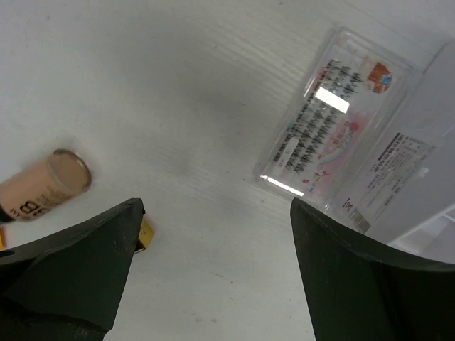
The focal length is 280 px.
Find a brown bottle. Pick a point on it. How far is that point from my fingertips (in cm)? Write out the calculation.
Where the fingertips would meet: at (215, 205), depth: about 14.9 cm
Brown bottle: at (59, 177), depth: about 18.9 cm
Ahead = object depth - fingertip depth = 18.9 - 14.9 = 4.0 cm
Right of the fingertips: about -10.9 cm
Down from the fingertips: about -1.4 cm
Total distance = sqrt(ahead^2 + right^2 + down^2) = sqrt(4.0^2 + (-10.9)^2 + (-1.4)^2) = 11.7 cm
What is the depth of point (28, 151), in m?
0.217
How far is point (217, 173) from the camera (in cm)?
21.7
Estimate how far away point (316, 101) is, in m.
0.196
